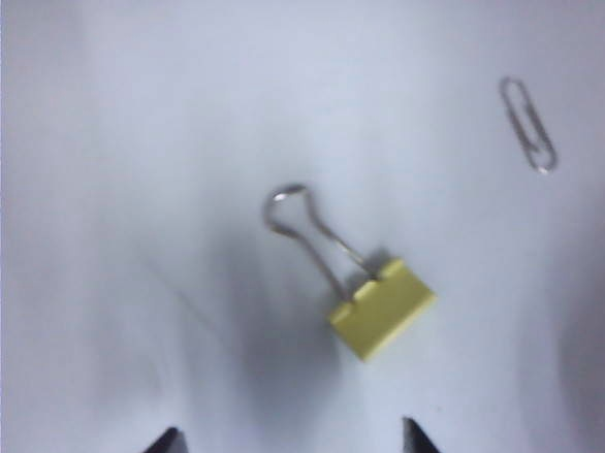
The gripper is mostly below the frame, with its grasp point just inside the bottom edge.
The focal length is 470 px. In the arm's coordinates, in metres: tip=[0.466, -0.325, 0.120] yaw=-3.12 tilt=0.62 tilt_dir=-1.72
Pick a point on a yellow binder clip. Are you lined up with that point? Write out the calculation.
Yellow binder clip: pixel (373, 315)
Going straight down, the gripper lands at: (289, 404)
Offset right in the picture ≈ 0.021 m
Offset up in the picture ≈ 0.024 m
Picture right, in the arm's axes = (cos(yaw), sin(yaw)) = (cos(-3.12), sin(-3.12)) = (-1.000, -0.022)
Picture up, in the arm's axes = (-sin(yaw), cos(yaw)) = (0.022, -1.000)
Move = offset right × picture right + offset up × picture up = 0.021 × (-1.000, -0.022) + 0.024 × (0.022, -1.000) = (-0.020, -0.024) m
New position = tip + move = (0.466, -0.325) + (-0.020, -0.024) = (0.446, -0.349) m
Distance to move = √((-0.020)² + (-0.024)²) = 0.031 m
Lined up (within 0.02 m)? 0.031 ≥ 0.02, so no
